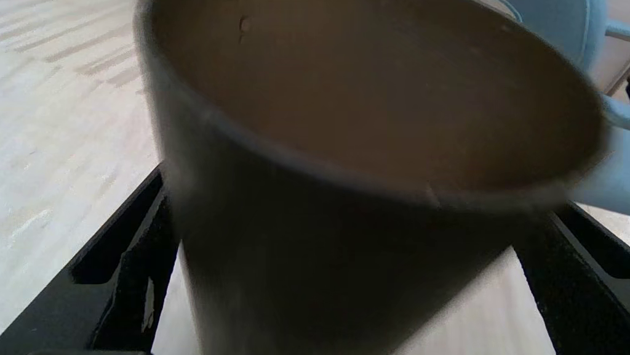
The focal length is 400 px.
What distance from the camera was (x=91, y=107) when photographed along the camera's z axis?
251 millimetres

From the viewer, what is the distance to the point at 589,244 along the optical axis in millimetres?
94

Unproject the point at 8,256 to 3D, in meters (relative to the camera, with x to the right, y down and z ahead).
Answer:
(-0.129, 0.033, 0.168)

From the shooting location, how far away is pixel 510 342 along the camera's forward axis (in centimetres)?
17.6

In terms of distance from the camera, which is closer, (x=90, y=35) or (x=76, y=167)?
(x=76, y=167)

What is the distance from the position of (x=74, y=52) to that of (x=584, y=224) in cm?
32.7

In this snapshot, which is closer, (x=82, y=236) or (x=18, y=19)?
(x=82, y=236)

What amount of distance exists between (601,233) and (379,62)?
0.218ft

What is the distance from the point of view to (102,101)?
0.842 feet

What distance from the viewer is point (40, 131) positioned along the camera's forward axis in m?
0.227

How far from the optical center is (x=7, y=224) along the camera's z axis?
179 mm

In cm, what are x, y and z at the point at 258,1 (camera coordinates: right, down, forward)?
(-1.3, -4.2, 9.7)

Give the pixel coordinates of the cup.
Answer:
(346, 199)

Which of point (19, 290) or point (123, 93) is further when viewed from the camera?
point (123, 93)

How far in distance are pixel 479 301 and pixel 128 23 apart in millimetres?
337

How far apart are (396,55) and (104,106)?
0.707 ft

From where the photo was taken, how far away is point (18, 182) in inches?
7.80

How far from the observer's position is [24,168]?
20.5 cm
